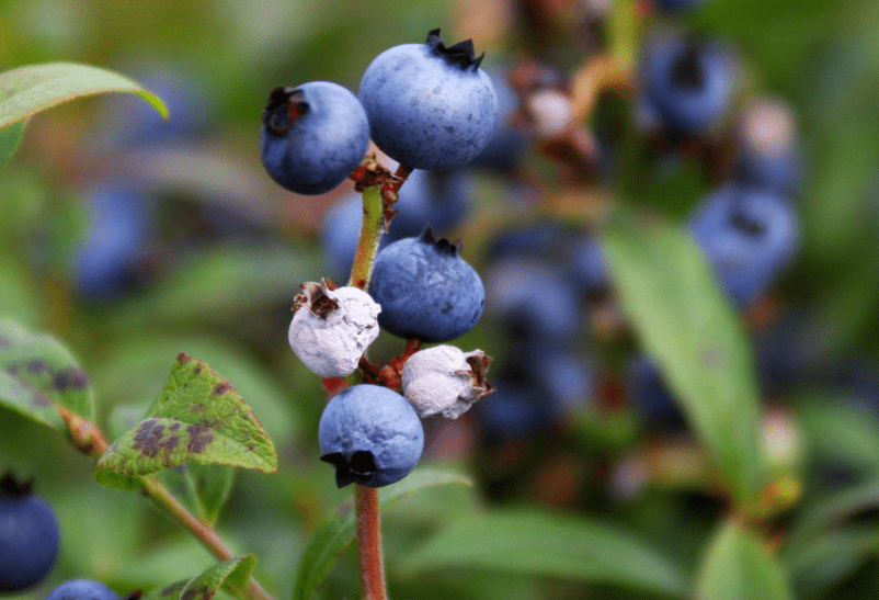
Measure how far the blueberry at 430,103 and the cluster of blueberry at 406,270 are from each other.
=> 0.5 inches
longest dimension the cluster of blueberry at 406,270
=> 1.2 inches
